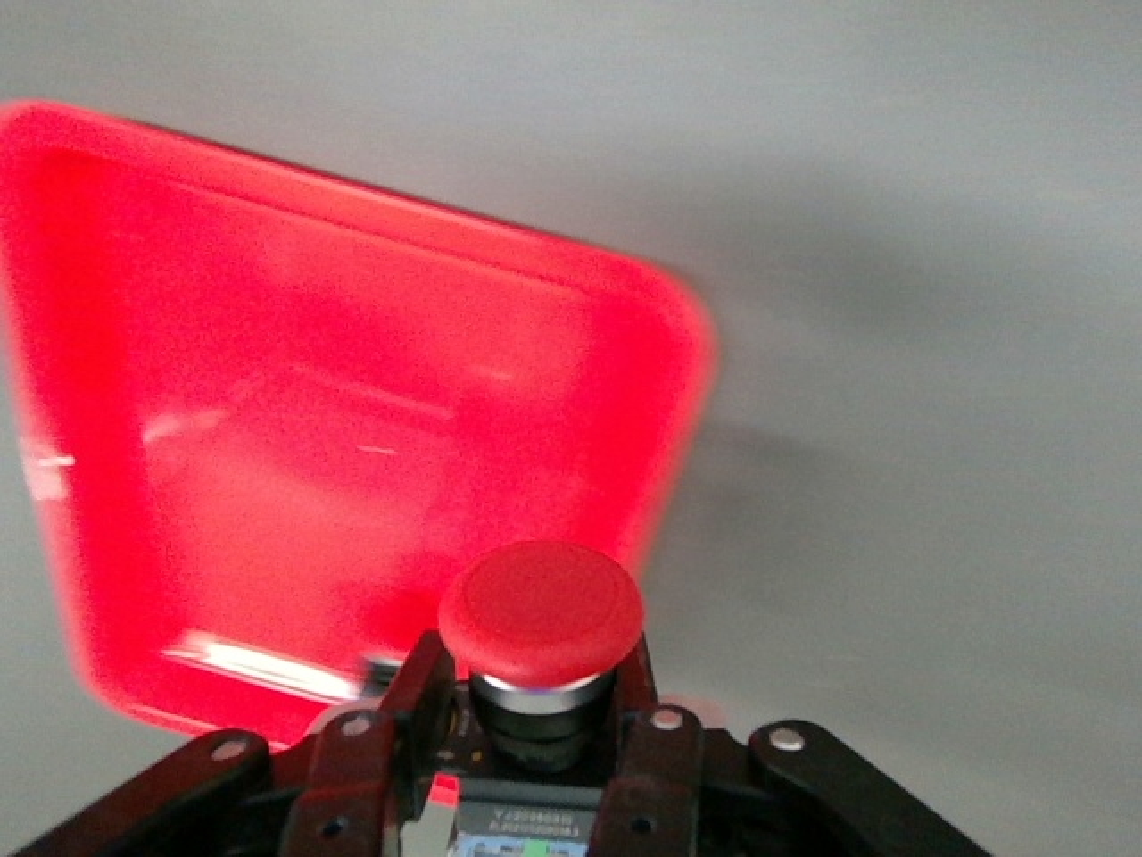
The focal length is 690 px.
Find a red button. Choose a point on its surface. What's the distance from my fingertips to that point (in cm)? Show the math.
Where the fingertips would meet: at (533, 697), depth ≈ 16.4 cm
Red button: at (545, 615), depth ≈ 12.9 cm
Ahead = object depth − fingertip depth = 12.9 − 16.4 = -3.5 cm
Right of the fingertips ≈ 0.4 cm
Down from the fingertips ≈ -2.9 cm
Straight-line distance = √(ahead² + right² + down²) = √((-3.5)² + 0.4² + (-2.9)²) = 4.6 cm
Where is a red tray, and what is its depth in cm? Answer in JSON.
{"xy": [307, 391], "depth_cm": 30.6}
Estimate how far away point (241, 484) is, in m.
0.338
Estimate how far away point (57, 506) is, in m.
0.332
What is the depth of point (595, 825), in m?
0.085
